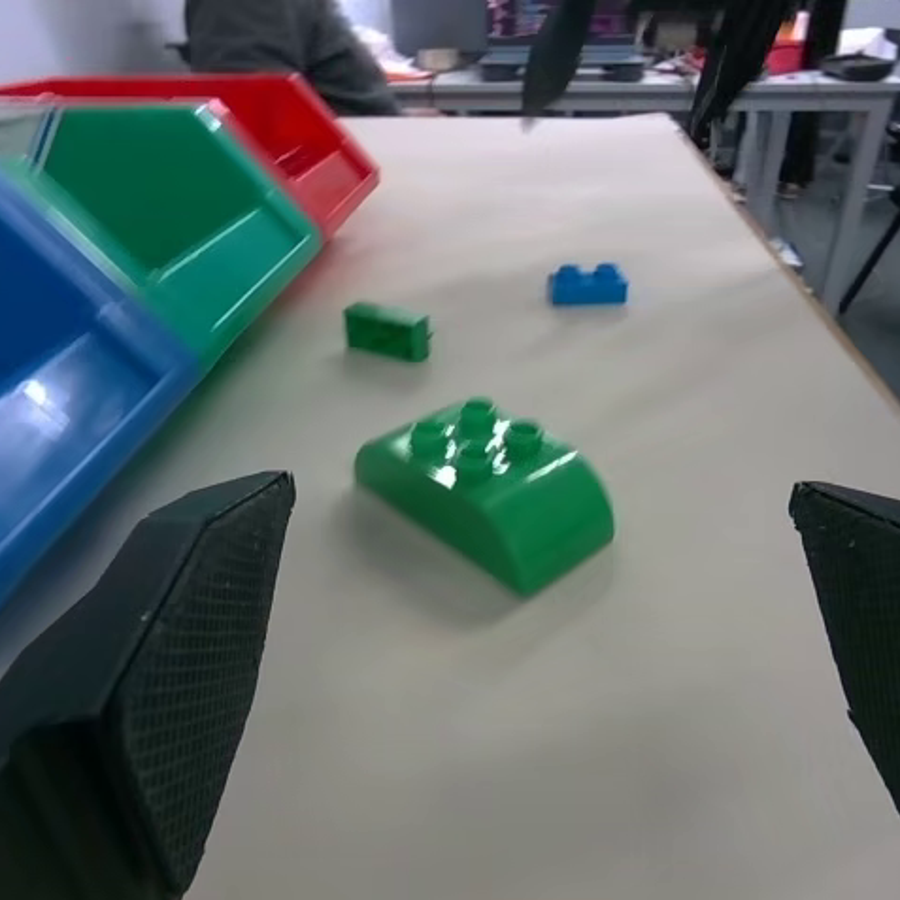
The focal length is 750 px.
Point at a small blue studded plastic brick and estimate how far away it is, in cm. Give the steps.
Location: (570, 287)
Endpoints: (548, 283), (627, 283)
Apparent size = 627 - 548 = 79 px
True size ≈ 3.3 cm
Distance = focal length * true size / apparent size = 750 * 3.3 / 79 = 31.3 cm
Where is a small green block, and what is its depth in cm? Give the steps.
Location: (376, 329)
Endpoints: (345, 321), (430, 341)
Apparent size = sqrt((430 - 345)^2 + (341 - 321)^2) = 87 px
True size ≈ 3.3 cm
Distance = focal length * true size / apparent size = 750 * 3.3 / 87 = 28.4 cm
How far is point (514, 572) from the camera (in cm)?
16.2
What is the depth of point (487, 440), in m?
0.184
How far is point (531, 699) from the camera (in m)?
0.142
